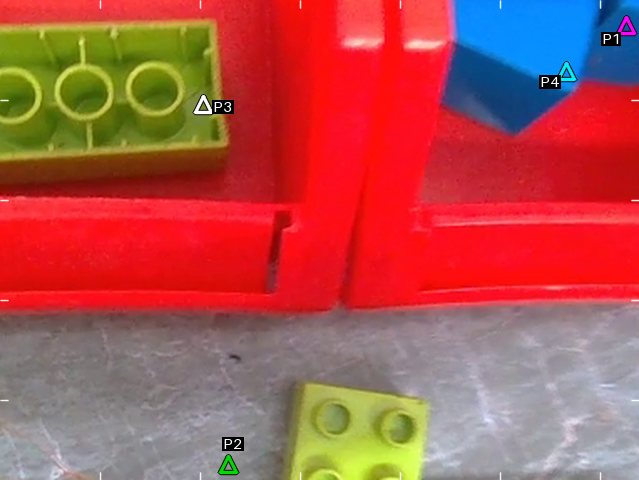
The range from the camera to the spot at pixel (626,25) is 176 millimetres.
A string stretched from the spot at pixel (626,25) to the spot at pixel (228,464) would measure 154 millimetres.
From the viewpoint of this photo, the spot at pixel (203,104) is 168 millimetres away.
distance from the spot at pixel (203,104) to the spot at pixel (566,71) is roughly 91 millimetres
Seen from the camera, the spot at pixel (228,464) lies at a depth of 167 millimetres.
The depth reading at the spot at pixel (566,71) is 168 millimetres.
